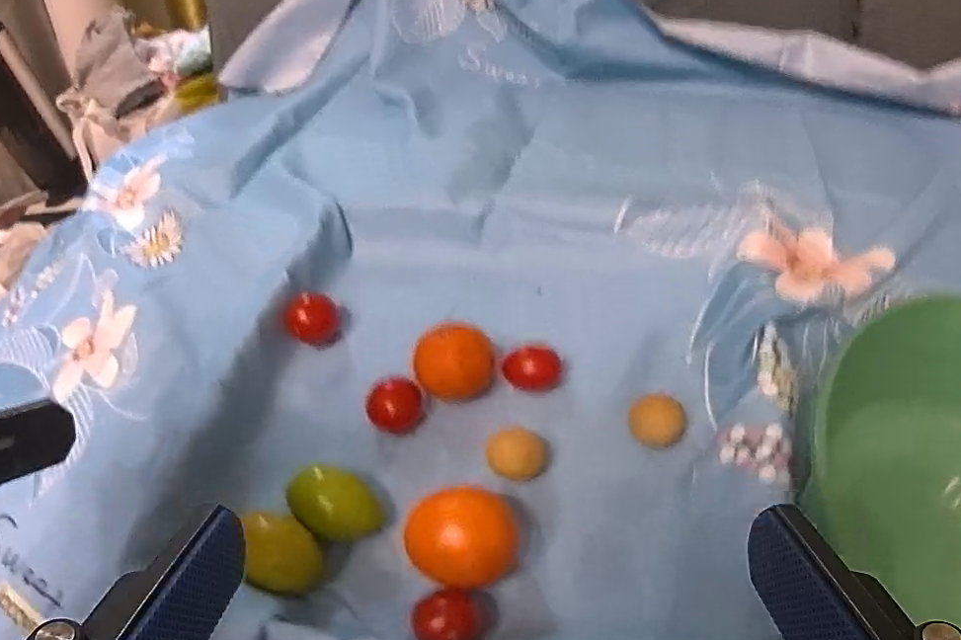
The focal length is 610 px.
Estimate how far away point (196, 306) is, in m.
0.381
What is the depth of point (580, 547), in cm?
25.1
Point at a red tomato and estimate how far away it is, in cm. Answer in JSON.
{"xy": [448, 619], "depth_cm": 21.2}
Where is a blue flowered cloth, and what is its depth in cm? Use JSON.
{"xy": [438, 137], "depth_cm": 44.4}
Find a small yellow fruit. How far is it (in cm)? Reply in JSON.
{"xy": [514, 454], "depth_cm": 26.9}
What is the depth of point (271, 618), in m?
0.208
